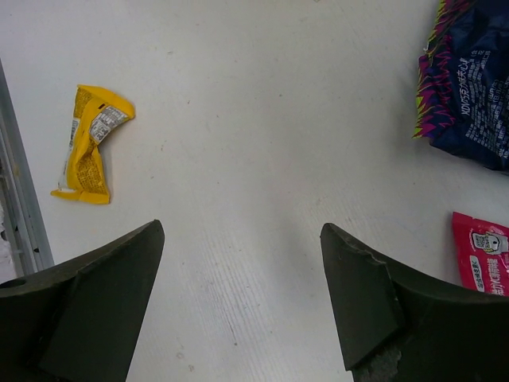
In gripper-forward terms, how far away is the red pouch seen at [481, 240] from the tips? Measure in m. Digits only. 0.056
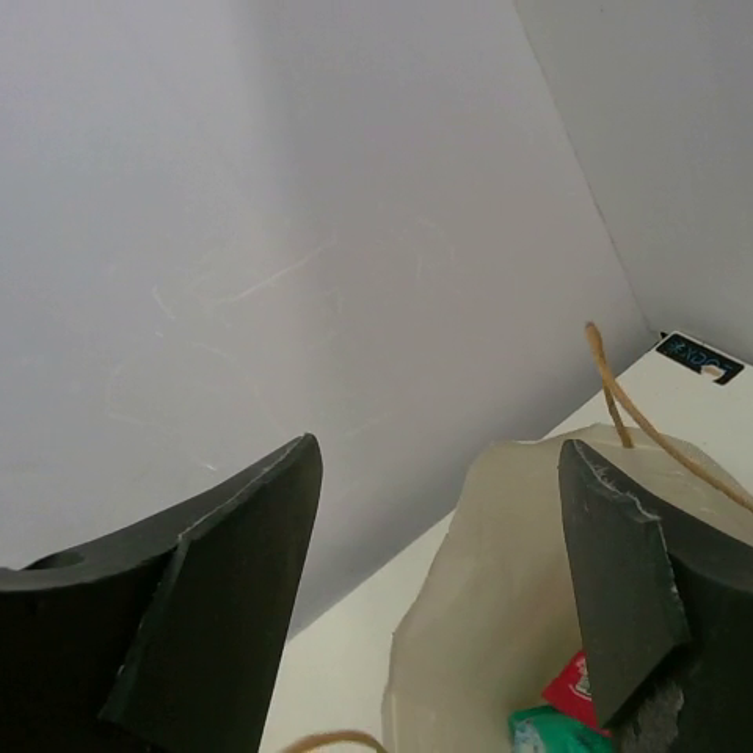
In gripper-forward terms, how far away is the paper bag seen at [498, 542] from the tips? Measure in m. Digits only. 0.072
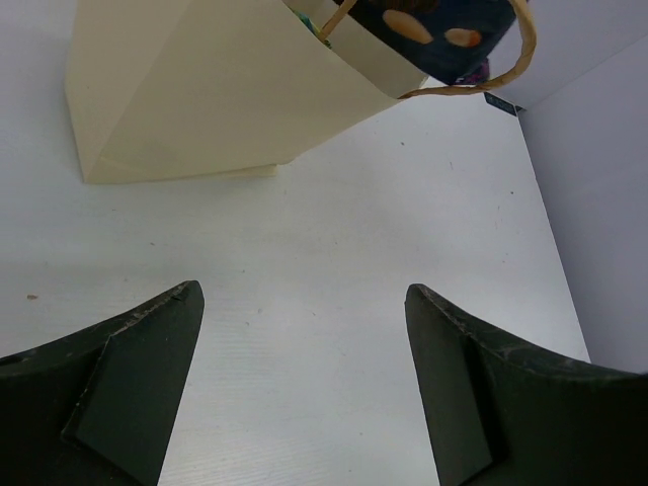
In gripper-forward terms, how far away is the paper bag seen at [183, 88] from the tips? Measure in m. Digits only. 0.159
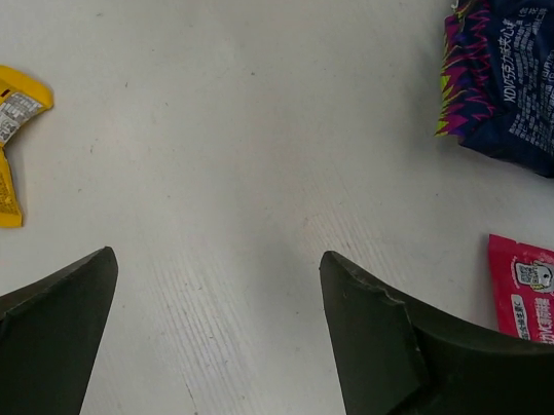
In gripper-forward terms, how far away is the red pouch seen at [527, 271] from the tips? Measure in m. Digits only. 0.050
